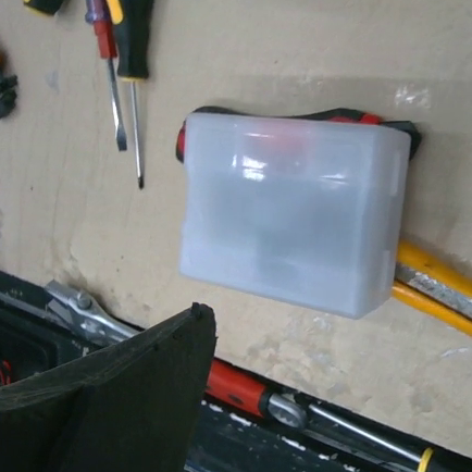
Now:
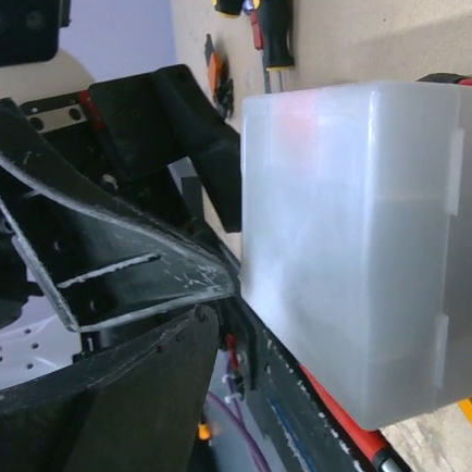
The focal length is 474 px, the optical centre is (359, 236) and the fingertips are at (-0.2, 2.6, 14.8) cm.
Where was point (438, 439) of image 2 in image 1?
[327, 355]
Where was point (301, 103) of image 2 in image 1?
[287, 130]
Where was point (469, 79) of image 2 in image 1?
[368, 114]
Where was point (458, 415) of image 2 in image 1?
[347, 329]
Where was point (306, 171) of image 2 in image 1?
[290, 172]
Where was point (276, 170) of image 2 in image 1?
[249, 171]
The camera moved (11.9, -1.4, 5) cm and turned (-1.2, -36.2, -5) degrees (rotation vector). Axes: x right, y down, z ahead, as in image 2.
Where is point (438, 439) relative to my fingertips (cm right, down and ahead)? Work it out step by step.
In image 1: (327, 355)
Lens distortion: small
Corrected for the turn = (327, 355) rotated by (1.2, 36.2, 5) degrees = (645, 375)
Shift in x = 645 - 438 = 207 px
Pixels from centre = 645 - 359 = 286 px
Depth = (focal length × move right - pixels from centre × move ahead) / shift = (474 × 11.9 - 286 × 5) / 207 = (5640.6 - 1430) / 207 = 4210.6 / 207 = 20.3 cm
Right of the camera = (x - centre x) × depth / focal length = (438 - 359) × 20.3 / 474 = 3.4 cm
Down from the camera = (y - centre y) × depth / focal length = (439 - 236) × 20.3 / 474 = 8.7 cm
Offset = (right, down, depth) - fingertips = (3.4, 8.7, 20.3) - (-0.2, 2.6, 14.8) = (3.6, 6.1, 5.5) cm
Between the fingers? no
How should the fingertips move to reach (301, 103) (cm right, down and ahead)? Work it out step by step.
In image 1: (287, 130)
Lens distortion: small
Corrected for the turn = (287, 130) rotated by (1.2, 36.2, 5) degrees = (619, 113)
Shift in x = 619 - 301 = 318 px
Pixels from centre = 619 - 359 = 260 px
Depth = (focal length × move right - pixels from centre × move ahead) / shift = (474 × 11.9 - 260 × 5) / 318 = (5640.6 - 1300) / 318 = 4340.6 / 318 = 13.6 cm
Right of the camera = (x - centre x) × depth / focal length = (301 - 359) × 13.6 / 474 = -1.7 cm
Down from the camera = (y - centre y) × depth / focal length = (103 - 236) × 13.6 / 474 = -3.8 cm
Offset = (right, down, depth) - fingertips = (-1.7, -3.8, 13.6) - (-0.2, 2.6, 14.8) = (-1.5, -6.4, -1.2) cm
Between the fingers? no
